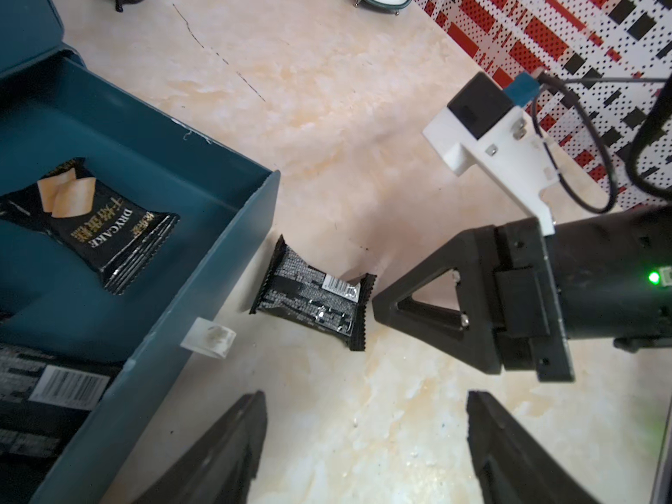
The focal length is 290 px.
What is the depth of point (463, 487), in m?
0.194
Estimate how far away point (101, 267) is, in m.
0.165
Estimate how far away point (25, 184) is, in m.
0.185
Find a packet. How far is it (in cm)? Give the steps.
Position in the image: (300, 295)
Endpoints: (265, 274), (365, 311)
Apparent size = sqrt((365 - 265)**2 + (311 - 274)**2) = 107 px
True size ~ 7.2 cm
Depth = focal length * true size / apparent size = 290 * 7.2 / 107 = 19.5 cm
